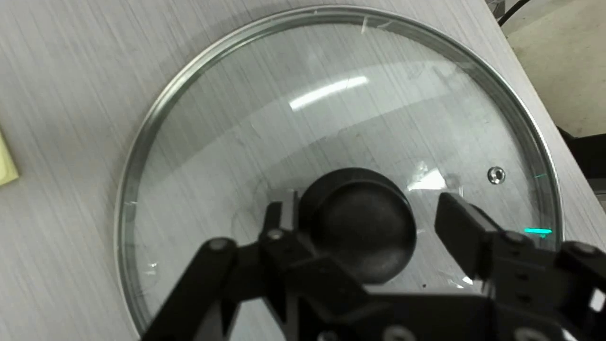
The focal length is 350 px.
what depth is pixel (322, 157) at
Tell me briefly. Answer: Estimated at 210 mm.
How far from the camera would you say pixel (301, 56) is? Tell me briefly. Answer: 213 mm, roughly.
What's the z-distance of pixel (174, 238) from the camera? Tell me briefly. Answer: 202 mm or so.
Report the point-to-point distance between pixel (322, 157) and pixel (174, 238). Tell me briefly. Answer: ~99 mm
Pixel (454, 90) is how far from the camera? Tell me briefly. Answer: 217 mm or so.
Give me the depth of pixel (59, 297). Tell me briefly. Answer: Depth: 196 mm.
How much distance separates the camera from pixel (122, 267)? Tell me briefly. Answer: Somewhere near 196 mm.
